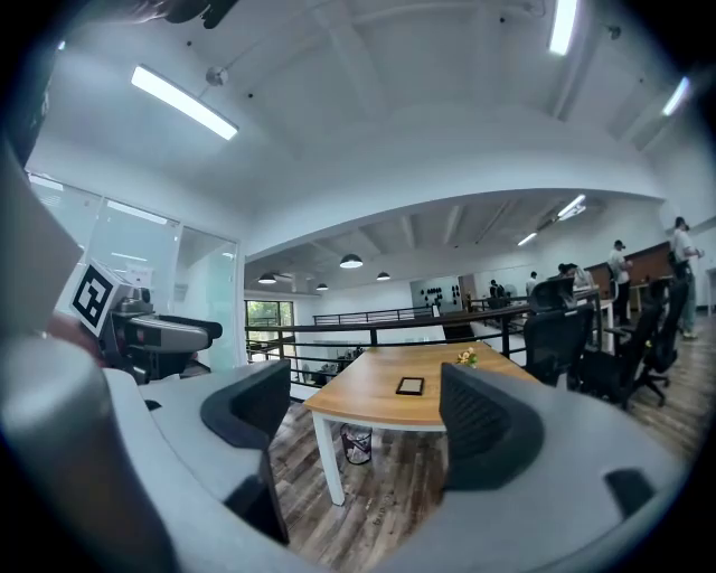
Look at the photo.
[request] distance from camera to pixel column 375, row 165? (Unit: m)
[reply] 1.89 meters
[request] Depth estimate for the desk near column 365, row 391, please. (Unit: m)
[reply] 0.70 meters
[request] So how far away from us is pixel column 406, row 155 in this picture? (Unit: m)
[reply] 1.77 meters
[request] How much farther off is pixel column 464, row 212 than pixel column 330, row 141? (Unit: m)
[reply] 1.81 meters
[request] Work out which of pixel column 253, row 257 and pixel column 508, row 213 is closer to the camera.
[reply] Pixel column 253, row 257
